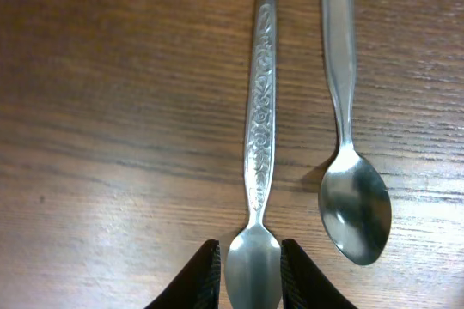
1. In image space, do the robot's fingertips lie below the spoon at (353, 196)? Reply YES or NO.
YES.
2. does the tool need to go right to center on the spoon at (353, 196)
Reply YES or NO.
YES.
